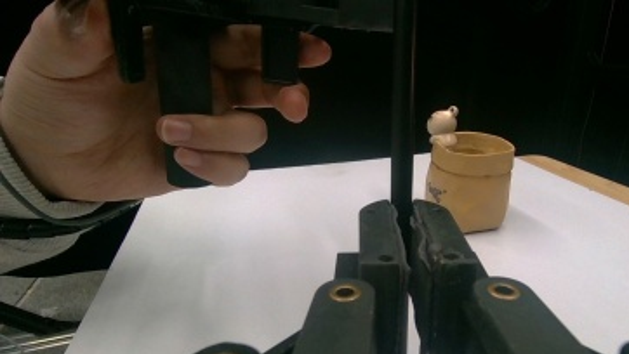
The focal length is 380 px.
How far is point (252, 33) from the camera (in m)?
0.198
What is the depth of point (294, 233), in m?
0.347
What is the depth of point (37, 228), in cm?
21.4
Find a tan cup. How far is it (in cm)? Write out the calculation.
Position in the image: (470, 181)
Endpoints: (427, 168), (511, 172)
Apparent size = √((511 - 427)² + (172 - 168)²) = 84 px
True size ≈ 7.3 cm
Distance from the camera = focal length · true size / apparent size = 380 · 7.3 / 84 = 33.0 cm
